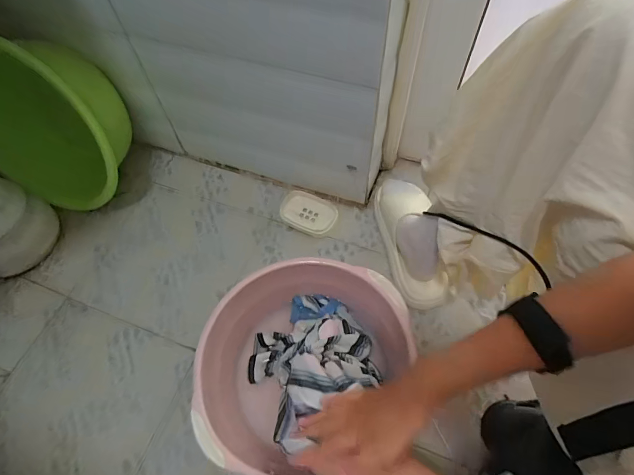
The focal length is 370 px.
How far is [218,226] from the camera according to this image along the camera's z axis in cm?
78.0

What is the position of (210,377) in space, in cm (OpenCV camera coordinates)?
(-17.1, 22.3, 58.6)

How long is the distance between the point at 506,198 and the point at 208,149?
0.622 metres

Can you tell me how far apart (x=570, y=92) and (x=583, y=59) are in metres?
0.029

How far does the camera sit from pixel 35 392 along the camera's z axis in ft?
2.042

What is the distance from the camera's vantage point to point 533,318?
0.343 meters

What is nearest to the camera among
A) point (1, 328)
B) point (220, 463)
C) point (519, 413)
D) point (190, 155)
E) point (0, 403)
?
point (220, 463)

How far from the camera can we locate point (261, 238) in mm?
767

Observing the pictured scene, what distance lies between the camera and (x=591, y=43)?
29.6 cm

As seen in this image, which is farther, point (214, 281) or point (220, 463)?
point (214, 281)

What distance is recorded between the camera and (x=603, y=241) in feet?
1.081

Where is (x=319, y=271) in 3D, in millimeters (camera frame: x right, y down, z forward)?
(3, 54, 596)

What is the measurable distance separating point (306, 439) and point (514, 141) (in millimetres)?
388

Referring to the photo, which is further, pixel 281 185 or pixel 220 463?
pixel 281 185

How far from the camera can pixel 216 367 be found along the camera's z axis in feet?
1.961

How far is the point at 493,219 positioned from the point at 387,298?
0.191 meters

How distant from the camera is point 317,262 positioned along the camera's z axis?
0.587 meters

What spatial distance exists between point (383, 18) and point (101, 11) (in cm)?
45.3

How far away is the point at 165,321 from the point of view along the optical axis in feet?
2.230

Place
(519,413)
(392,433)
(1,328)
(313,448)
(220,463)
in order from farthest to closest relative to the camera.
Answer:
(1,328) > (519,413) > (220,463) > (313,448) > (392,433)

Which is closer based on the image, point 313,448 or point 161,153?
point 313,448

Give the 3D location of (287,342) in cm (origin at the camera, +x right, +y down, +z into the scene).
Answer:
(-4.9, 17.5, 61.1)

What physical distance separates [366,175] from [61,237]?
0.648 meters
